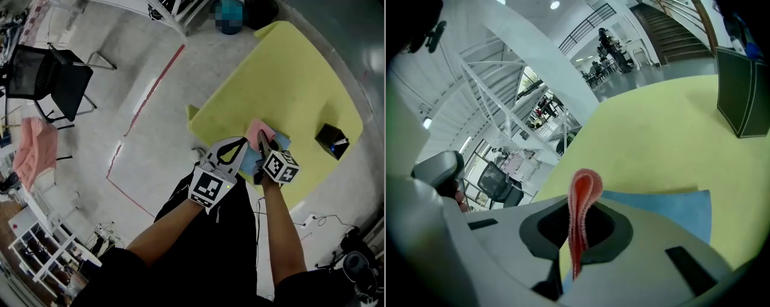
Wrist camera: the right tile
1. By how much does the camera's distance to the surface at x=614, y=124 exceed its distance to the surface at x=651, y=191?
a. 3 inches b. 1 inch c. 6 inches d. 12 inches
c. 6 inches
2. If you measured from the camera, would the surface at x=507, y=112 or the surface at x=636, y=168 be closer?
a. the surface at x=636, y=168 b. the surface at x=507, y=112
a. the surface at x=636, y=168
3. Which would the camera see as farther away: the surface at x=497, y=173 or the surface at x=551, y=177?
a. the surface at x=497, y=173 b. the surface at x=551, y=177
a. the surface at x=497, y=173
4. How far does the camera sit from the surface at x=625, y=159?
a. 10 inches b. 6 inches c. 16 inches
b. 6 inches
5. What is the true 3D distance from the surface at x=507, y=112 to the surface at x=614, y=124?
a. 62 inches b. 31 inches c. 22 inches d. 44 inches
b. 31 inches
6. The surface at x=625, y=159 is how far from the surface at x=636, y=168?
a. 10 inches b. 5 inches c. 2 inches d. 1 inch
d. 1 inch
